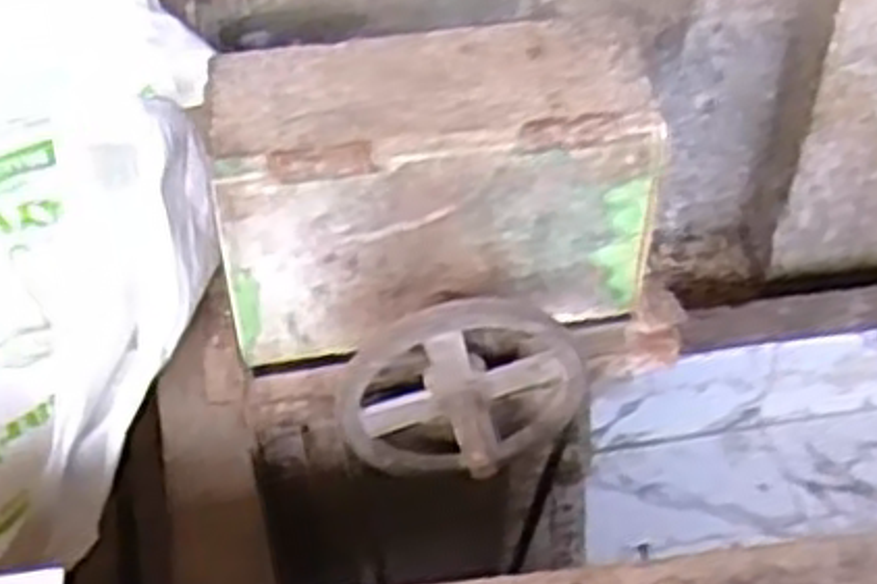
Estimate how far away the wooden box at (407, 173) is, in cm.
106.5
